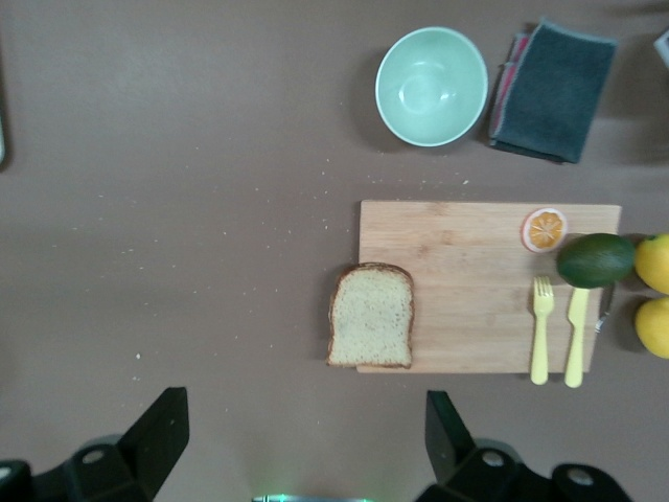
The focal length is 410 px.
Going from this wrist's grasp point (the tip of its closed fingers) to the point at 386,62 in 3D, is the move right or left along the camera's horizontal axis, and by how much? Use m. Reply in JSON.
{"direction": "right", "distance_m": 0.063}

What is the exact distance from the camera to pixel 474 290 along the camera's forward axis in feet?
1.746

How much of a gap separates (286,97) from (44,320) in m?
0.449

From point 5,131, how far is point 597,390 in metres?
0.867

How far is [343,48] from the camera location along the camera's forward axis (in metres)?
0.470

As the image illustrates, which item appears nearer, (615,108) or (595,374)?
(615,108)

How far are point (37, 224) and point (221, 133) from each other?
0.271 m

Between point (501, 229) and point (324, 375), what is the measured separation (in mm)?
314

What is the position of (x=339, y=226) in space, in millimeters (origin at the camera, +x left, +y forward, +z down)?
(-3, 525, -34)

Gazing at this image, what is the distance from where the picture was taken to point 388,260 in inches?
20.57

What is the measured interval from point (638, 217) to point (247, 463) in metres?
0.654

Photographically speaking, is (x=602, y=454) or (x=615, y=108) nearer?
(x=615, y=108)

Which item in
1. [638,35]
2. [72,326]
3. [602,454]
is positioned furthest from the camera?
[602,454]

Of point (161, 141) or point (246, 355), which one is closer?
point (161, 141)

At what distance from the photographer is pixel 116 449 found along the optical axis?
111 millimetres

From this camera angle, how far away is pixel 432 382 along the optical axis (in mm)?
584

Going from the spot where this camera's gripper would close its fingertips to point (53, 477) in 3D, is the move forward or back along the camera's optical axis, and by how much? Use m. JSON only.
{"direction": "back", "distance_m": 0.059}

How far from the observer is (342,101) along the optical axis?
0.485 meters

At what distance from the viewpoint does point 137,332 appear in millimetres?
559

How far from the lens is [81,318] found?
1.814ft

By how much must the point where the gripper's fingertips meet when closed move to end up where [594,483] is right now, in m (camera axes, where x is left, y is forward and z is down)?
(-0.070, -0.071, -0.006)

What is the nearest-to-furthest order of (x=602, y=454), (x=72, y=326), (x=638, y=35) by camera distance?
1. (x=638, y=35)
2. (x=72, y=326)
3. (x=602, y=454)

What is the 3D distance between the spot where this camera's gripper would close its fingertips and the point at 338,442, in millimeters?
500

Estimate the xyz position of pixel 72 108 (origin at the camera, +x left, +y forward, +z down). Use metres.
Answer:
(0.319, 0.483, -0.174)

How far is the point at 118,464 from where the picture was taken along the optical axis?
10.5 centimetres

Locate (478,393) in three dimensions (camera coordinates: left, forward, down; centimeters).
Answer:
(-20.6, 58.9, 20.6)

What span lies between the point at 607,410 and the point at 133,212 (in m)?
0.729
